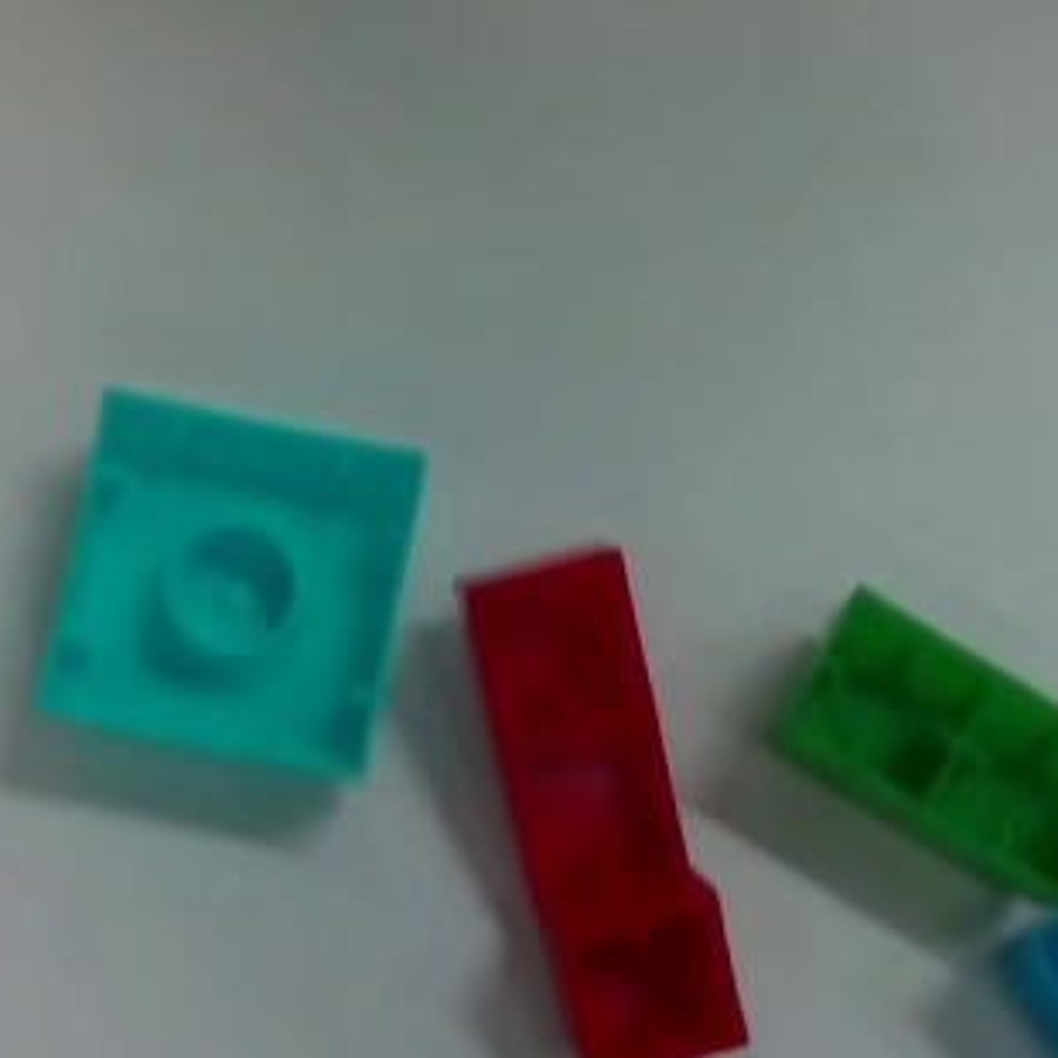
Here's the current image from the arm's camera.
Q: Jaw opening for the teal block seen at (237, 571)?
A: ~1.2 in.
Q: What's the depth of the red block seen at (629, 919) in this frame?
A: ~7.5 in.
